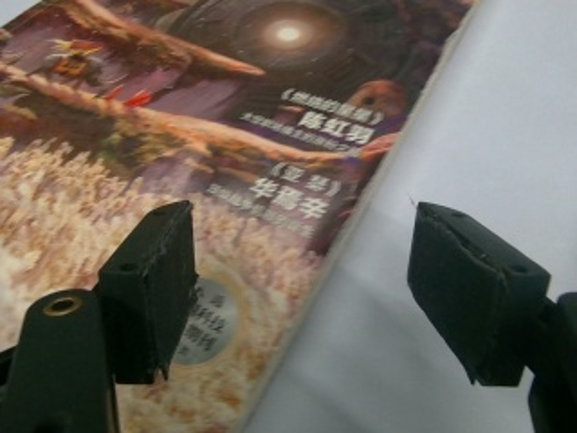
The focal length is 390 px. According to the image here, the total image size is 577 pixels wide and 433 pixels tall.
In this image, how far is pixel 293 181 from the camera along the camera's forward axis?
12.9 cm

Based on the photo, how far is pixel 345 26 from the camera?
170mm

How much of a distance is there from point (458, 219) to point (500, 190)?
70mm

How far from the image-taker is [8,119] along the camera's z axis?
0.145 meters

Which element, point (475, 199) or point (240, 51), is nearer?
point (475, 199)

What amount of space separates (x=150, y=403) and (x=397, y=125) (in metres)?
0.115

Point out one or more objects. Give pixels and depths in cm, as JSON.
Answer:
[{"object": "magazine", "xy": [159, 136], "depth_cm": 14.1}]

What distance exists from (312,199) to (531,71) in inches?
4.69

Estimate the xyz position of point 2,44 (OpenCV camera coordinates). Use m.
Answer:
(-0.129, -0.078, 0.169)

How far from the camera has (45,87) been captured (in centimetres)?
15.4

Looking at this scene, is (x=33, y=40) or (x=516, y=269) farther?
(x=33, y=40)

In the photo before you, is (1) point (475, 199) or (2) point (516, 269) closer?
(2) point (516, 269)

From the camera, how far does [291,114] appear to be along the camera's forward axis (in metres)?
0.144

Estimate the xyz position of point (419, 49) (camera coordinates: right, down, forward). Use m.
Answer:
(0.052, -0.066, 0.158)

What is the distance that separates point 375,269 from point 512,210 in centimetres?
5.3

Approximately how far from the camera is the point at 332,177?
5.06 inches

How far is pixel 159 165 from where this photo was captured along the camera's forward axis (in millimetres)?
134

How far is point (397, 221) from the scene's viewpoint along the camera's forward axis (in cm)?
13.3
